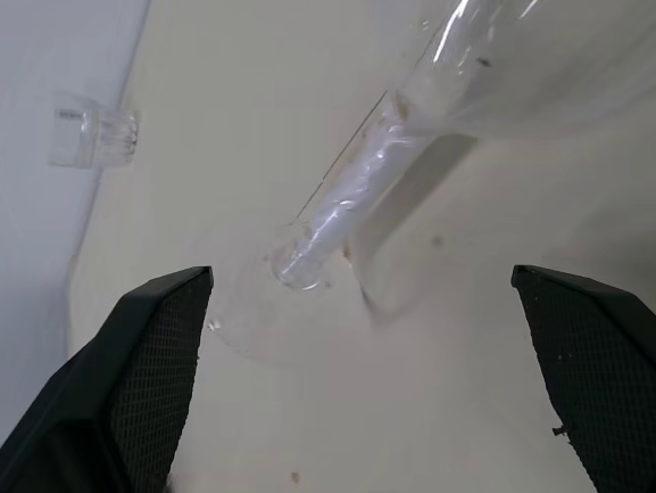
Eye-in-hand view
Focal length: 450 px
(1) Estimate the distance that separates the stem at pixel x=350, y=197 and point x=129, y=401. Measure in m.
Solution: Roughly 0.125 metres
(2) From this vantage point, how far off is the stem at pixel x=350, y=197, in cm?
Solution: Roughly 17.4 centimetres
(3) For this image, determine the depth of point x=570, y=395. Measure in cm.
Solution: Roughly 8.2 centimetres
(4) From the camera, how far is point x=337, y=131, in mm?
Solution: Roughly 199 millimetres
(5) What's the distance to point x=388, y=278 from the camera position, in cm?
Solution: Roughly 17.4 centimetres
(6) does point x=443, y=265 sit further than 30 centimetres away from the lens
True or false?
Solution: False
